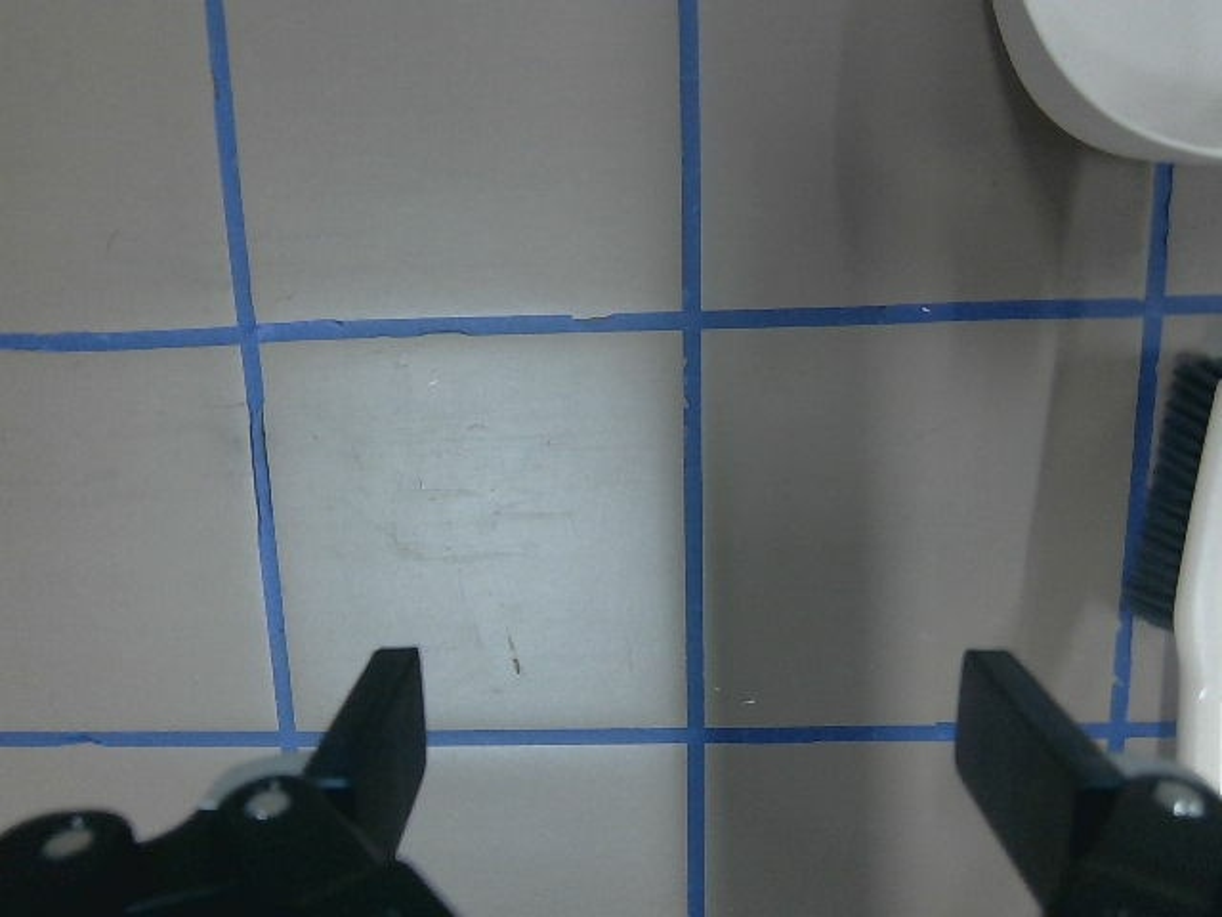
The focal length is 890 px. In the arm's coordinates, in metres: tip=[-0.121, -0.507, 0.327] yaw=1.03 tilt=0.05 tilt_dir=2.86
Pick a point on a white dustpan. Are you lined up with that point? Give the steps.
White dustpan: at (1127, 71)
Going straight down, the gripper lands at: (670, 430)
Error right in the image ≈ 0.229 m
Error up in the image ≈ 0.177 m
Image right, in the arm's axes = (cos(yaw), sin(yaw)) = (cos(1.03), sin(1.03)) = (0.515, 0.857)
Image up, in the arm's axes = (-sin(yaw), cos(yaw)) = (-0.857, 0.515)
Move = error right × image right + error up × image up = 0.229 × (0.515, 0.857) + 0.177 × (-0.857, 0.515) = (-0.034, 0.287) m
Target = tip + move = (-0.121, -0.507) + (-0.034, 0.287) = (-0.155, -0.220) m
Distance to move = √((-0.034)² + 0.287²) = 0.289 m
Lined up (within 0.02 m)? 0.289 ≥ 0.02, so no
